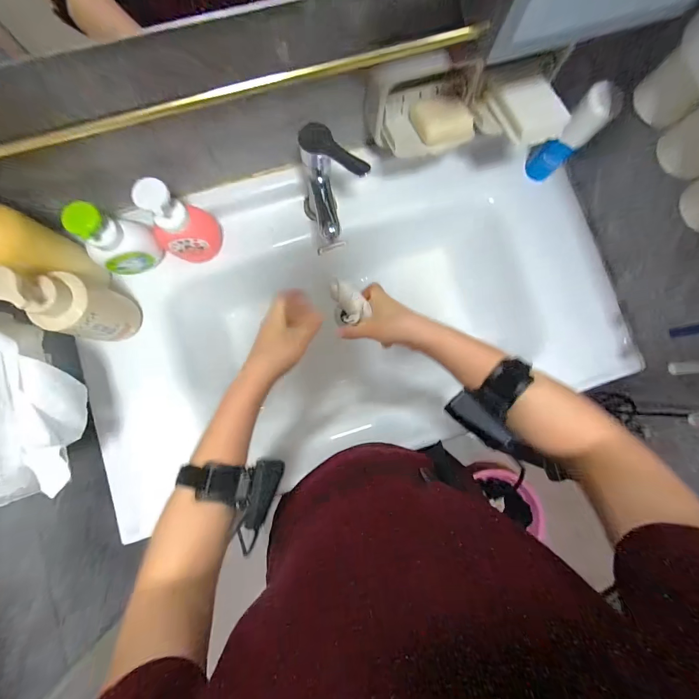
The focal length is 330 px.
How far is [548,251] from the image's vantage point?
60.8 cm

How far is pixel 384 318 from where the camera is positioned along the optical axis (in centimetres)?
41.3

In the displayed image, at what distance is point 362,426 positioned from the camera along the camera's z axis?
2.048 feet

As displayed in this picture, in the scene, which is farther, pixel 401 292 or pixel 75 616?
pixel 401 292

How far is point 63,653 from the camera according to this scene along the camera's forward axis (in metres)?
0.42

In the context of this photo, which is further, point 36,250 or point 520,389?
point 36,250

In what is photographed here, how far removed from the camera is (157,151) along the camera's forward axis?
45.4cm

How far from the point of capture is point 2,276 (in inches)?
13.61

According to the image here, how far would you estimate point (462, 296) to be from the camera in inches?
28.23

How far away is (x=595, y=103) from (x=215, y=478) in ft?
2.21

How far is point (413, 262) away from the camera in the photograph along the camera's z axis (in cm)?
70.6

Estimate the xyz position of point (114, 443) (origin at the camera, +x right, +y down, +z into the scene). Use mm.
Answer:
(-379, 151, 527)

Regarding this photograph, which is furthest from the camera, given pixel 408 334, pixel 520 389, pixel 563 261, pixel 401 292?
pixel 401 292

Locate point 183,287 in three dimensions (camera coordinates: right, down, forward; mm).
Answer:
(-286, -106, 563)

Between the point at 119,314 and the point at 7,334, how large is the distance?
0.16 m

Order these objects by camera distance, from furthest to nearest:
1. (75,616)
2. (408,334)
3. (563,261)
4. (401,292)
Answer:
(401,292) > (563,261) > (75,616) > (408,334)

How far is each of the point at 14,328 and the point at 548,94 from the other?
72.1 cm

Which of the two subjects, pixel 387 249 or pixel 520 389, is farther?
pixel 387 249

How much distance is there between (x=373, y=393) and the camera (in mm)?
654

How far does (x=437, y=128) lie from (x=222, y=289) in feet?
1.39

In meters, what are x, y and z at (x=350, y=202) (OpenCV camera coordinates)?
(0.002, -0.269, 0.601)

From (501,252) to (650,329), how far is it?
27.4 cm

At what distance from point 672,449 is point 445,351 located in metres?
0.52
